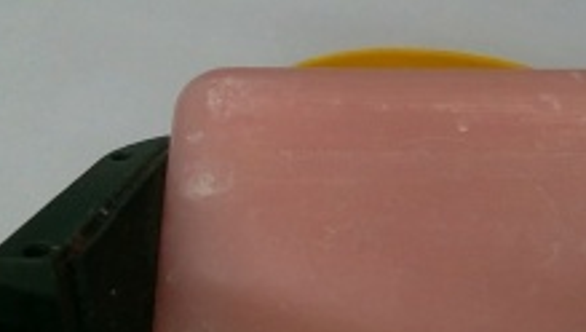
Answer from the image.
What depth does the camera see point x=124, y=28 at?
24.4 centimetres
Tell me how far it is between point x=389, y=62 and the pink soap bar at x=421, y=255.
7.7 centimetres
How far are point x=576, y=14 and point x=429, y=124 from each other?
15.0 centimetres
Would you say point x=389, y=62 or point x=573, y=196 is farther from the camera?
Point x=389, y=62
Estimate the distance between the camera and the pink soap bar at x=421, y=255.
7.7 centimetres
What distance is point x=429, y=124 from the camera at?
8.1 centimetres
